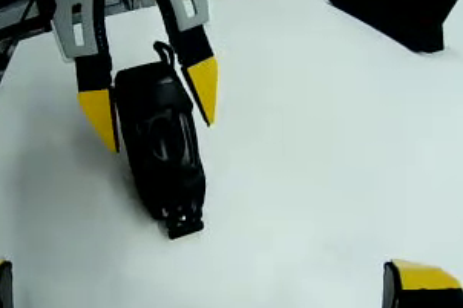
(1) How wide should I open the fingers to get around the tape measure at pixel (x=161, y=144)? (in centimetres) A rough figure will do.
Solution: 4 centimetres
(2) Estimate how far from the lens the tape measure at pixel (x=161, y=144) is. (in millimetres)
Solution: 186 millimetres
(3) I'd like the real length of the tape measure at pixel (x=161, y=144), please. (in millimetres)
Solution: 110 millimetres
